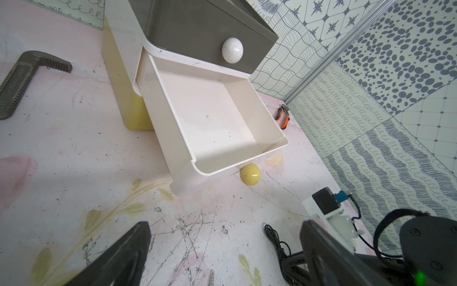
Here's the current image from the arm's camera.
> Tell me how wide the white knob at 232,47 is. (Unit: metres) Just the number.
0.03
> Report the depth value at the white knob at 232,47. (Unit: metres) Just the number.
0.21
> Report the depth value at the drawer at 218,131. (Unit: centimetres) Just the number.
27
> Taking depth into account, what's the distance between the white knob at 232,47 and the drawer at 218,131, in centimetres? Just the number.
12
